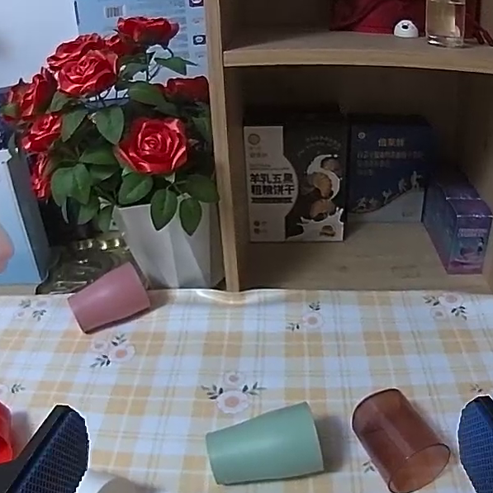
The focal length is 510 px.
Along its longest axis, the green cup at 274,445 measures 104 mm.
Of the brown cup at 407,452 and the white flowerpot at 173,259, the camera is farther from the white flowerpot.
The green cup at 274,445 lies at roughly 459 mm from the camera.
